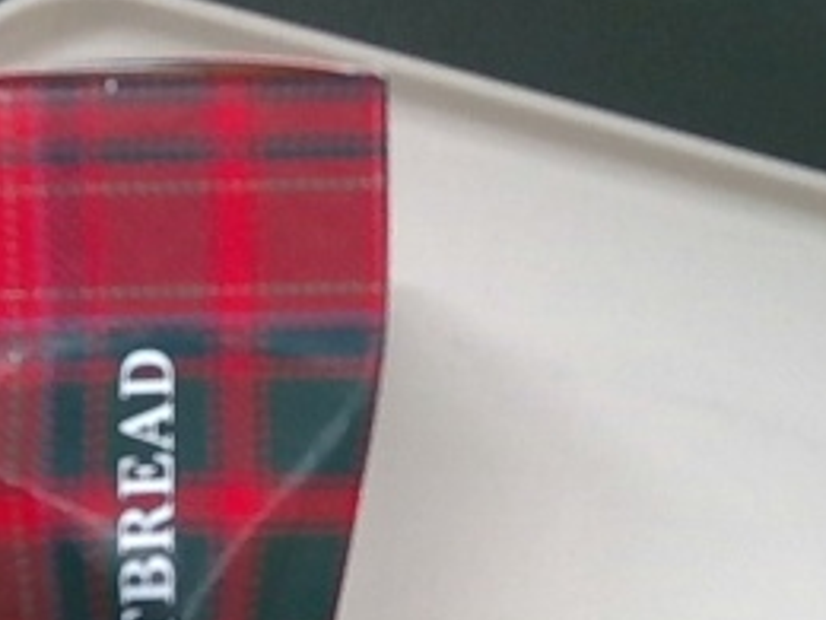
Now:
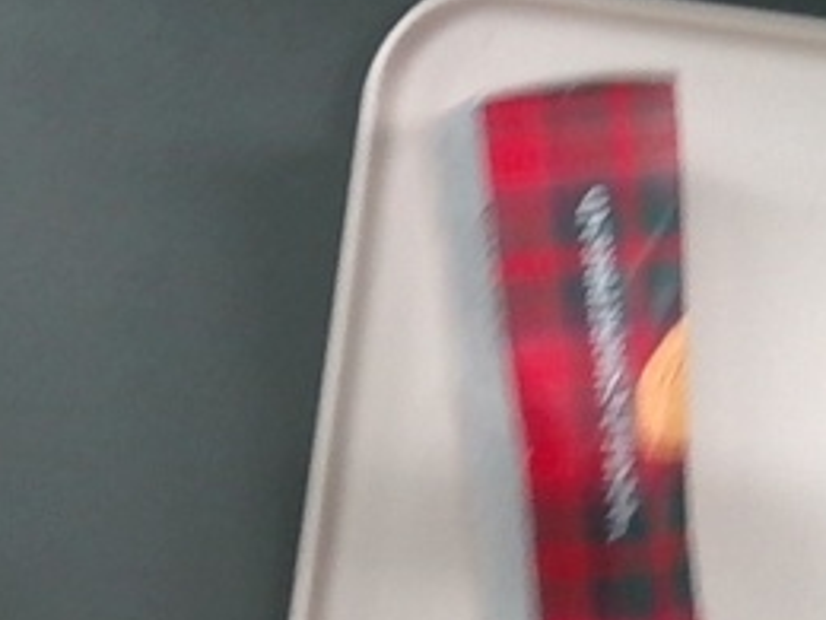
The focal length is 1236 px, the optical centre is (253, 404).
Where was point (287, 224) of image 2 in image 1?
out of view
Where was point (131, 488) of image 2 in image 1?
out of view
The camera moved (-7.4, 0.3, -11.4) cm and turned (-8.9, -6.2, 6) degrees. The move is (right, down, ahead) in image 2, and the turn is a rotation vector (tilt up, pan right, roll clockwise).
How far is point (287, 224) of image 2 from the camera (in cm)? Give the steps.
In image 1: out of view, so can't triangulate
Depth by eye: about 34.9 cm
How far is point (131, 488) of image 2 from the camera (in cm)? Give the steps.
In image 1: out of view, so can't triangulate
Depth by eye: about 36.1 cm
